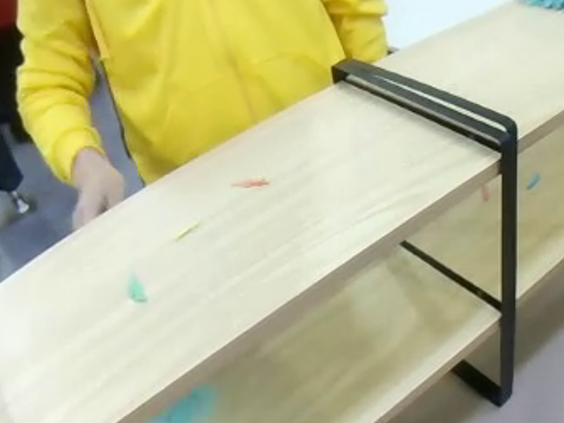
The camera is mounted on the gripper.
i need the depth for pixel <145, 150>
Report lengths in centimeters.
around 78.3 cm
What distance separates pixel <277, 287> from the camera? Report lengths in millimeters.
around 383 mm
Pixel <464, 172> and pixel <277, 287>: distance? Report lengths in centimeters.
around 15.9 cm
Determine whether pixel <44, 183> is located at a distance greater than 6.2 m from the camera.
nope
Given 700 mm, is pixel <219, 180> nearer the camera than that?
yep
